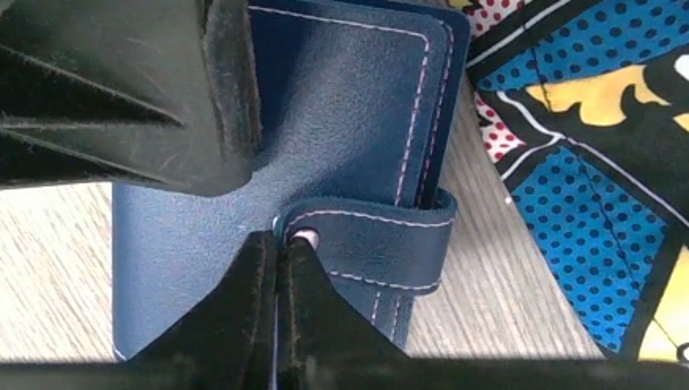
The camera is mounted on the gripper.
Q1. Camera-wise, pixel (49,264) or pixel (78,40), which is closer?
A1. pixel (78,40)

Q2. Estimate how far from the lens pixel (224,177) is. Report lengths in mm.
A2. 134

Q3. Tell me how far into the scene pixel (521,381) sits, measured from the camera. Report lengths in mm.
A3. 35

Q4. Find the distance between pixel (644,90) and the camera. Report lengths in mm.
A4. 144

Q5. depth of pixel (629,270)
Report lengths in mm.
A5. 164

